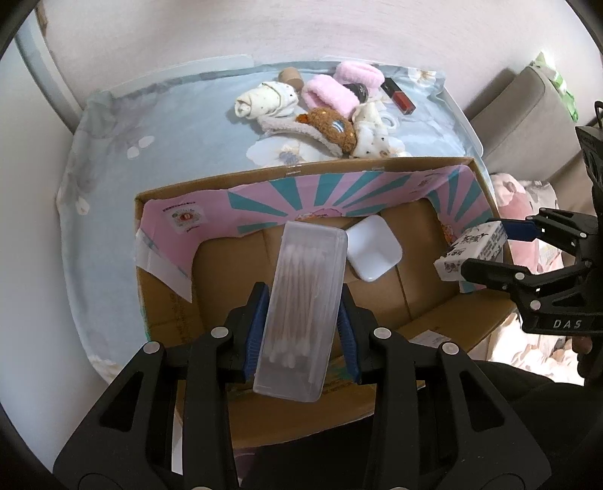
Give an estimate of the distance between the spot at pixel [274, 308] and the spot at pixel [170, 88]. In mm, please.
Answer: About 373 mm
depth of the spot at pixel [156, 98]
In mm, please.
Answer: About 255 mm
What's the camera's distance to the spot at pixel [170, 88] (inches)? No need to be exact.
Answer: About 10 in
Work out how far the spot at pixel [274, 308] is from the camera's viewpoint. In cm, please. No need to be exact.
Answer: About 10 cm
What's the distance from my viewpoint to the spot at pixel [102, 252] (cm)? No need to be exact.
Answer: About 21 cm
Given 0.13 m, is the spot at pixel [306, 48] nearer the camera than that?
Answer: Nope
